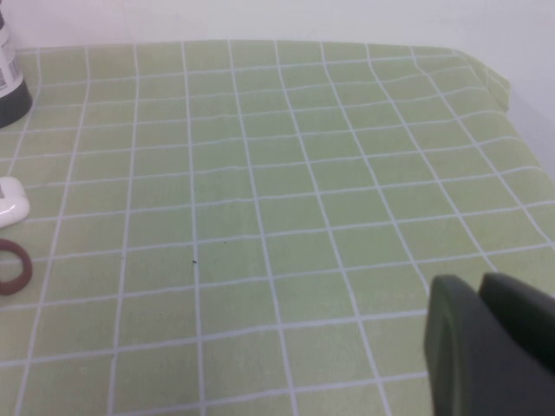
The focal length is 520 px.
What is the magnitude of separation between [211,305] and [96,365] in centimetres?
8.2

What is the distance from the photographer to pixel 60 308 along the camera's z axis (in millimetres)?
351

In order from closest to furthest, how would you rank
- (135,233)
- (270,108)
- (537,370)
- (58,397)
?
1. (537,370)
2. (58,397)
3. (135,233)
4. (270,108)

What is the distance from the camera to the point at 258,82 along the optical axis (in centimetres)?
58.4

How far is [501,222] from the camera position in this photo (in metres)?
0.44

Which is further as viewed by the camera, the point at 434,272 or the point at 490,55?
the point at 490,55

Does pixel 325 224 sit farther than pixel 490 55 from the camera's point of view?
No

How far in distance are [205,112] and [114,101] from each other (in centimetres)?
9.8

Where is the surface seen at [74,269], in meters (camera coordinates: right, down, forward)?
(-0.141, 0.041, 0.379)

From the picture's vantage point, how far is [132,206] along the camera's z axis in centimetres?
43.7

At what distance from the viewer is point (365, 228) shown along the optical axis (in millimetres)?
430

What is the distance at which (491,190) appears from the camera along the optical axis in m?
0.47

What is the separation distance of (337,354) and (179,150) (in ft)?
0.85

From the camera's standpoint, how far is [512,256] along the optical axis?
411 millimetres

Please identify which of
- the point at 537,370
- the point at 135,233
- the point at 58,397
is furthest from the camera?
the point at 135,233

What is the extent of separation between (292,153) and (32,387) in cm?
29.8

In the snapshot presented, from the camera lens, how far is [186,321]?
349 millimetres

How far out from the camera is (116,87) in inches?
22.39

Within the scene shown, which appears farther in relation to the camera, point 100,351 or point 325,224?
point 325,224

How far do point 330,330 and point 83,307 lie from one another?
16.7 cm

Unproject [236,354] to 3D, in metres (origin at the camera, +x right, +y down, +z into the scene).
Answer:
(-0.021, 0.089, 0.333)

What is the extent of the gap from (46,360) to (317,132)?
1.074 feet

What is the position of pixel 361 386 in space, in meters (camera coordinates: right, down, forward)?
(0.056, 0.105, 0.320)
